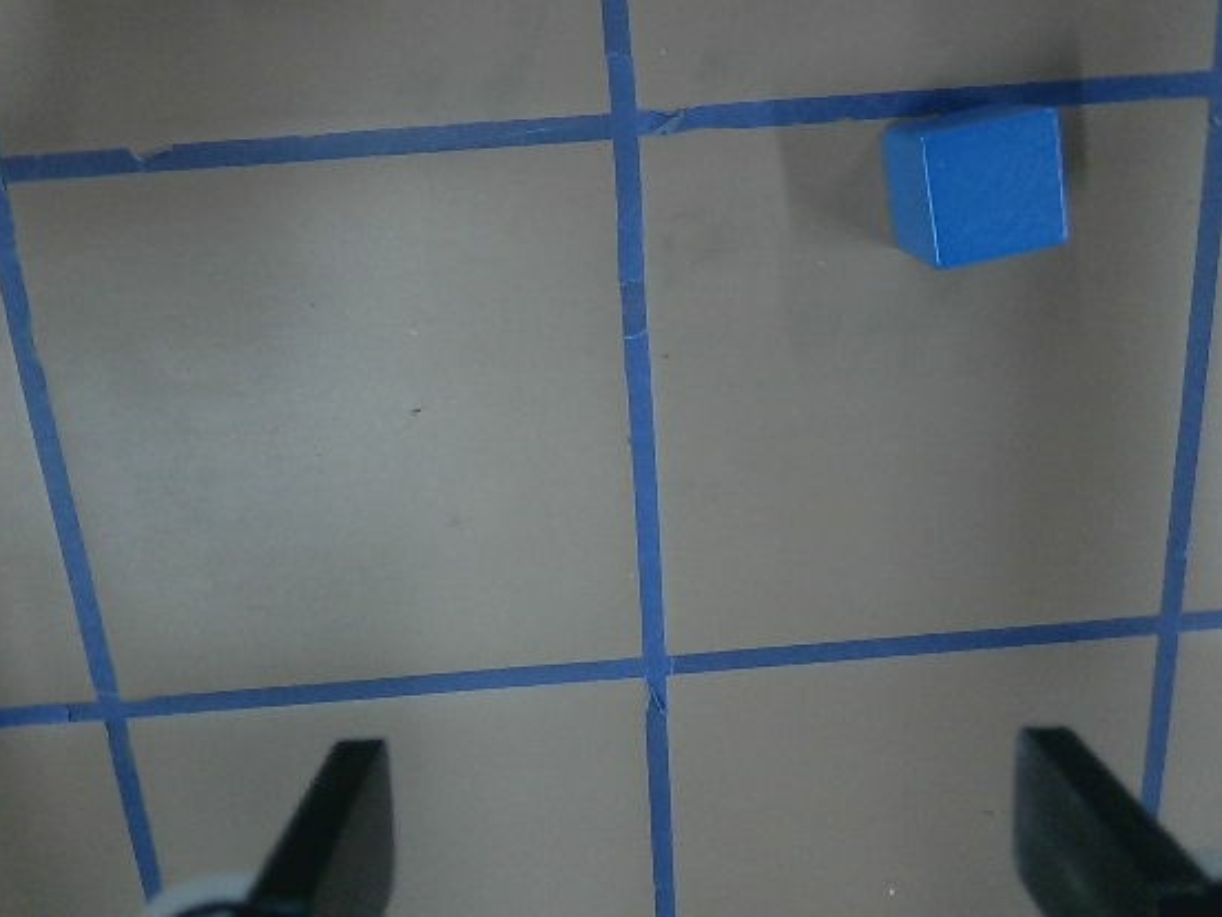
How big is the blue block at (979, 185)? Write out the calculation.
Actual size ~ 6.2 cm
Edge pixels: (891, 200), (1062, 171)
Apparent size = sqrt((1062 - 891)**2 + (200 - 171)**2) = 173 px
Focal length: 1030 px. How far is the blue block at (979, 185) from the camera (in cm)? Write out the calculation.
Depth = focal length * actual size / apparent size = 1030 * 6.2 / 173 = 36.9 cm
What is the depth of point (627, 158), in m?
0.403
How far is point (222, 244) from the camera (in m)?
0.406
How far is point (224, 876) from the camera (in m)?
0.489
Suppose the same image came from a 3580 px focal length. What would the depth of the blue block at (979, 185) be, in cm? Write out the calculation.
Depth = focal length * actual size / apparent size = 3580 * 6.2 / 173 = 128.3 cm
